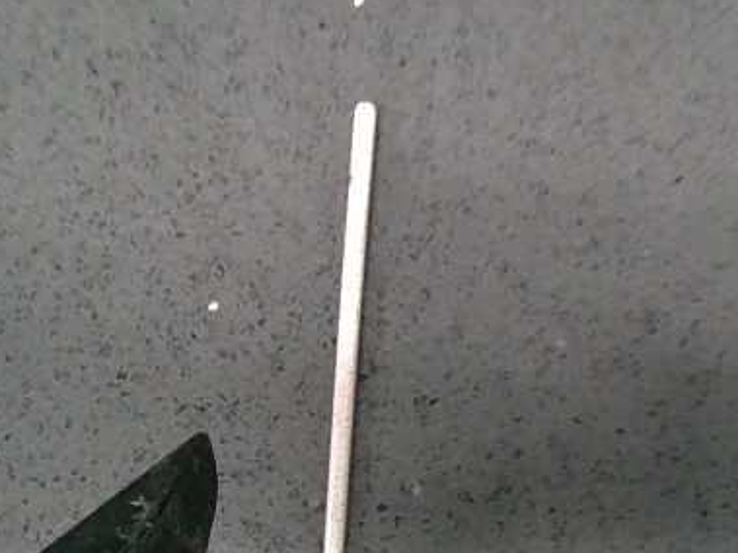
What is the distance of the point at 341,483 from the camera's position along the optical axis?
233mm

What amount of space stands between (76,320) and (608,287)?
17.0cm

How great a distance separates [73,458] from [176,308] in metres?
0.054

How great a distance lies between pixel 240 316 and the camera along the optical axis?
0.252 metres

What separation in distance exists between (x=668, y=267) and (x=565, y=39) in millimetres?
88

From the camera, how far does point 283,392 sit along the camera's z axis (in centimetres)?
24.6

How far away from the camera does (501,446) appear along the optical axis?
23.6 cm

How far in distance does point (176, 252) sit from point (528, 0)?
0.489 feet

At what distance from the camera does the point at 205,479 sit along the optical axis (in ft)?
0.324

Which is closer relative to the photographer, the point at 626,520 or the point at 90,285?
the point at 626,520

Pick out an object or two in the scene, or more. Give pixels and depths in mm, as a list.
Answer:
- chopstick (343, 390): 239 mm

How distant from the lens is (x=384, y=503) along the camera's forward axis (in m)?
0.236

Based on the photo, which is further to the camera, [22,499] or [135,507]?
[22,499]

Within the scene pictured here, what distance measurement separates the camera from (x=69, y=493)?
0.244m

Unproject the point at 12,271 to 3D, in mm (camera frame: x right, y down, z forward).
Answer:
(-113, -2, 262)

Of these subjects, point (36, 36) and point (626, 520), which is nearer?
point (626, 520)

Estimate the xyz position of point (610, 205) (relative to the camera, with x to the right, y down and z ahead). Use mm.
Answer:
(80, -24, 251)

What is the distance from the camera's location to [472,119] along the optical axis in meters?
0.262
